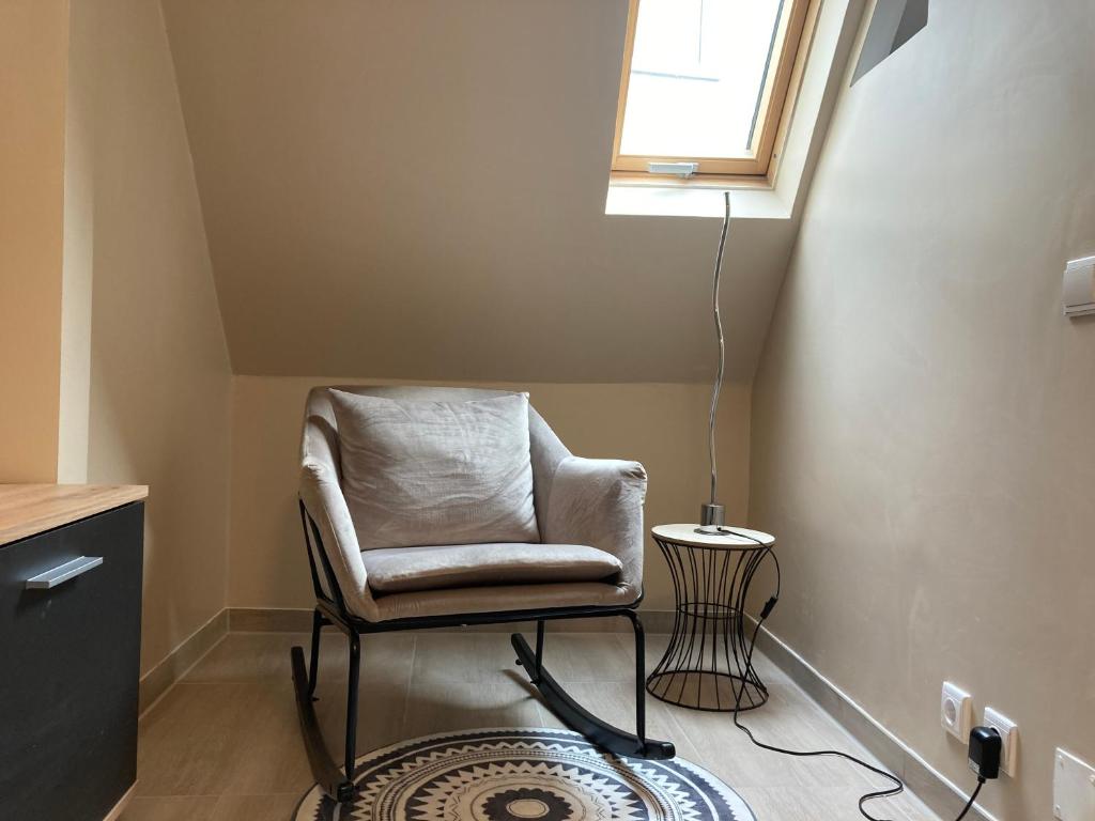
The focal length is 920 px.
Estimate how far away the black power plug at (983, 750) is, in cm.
166.6
